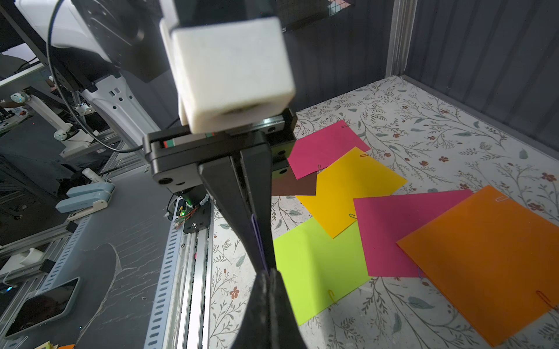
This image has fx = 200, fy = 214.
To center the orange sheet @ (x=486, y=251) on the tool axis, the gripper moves 0.337 metres right and 0.154 metres down.
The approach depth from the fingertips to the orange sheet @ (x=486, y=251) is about 0.163 metres.
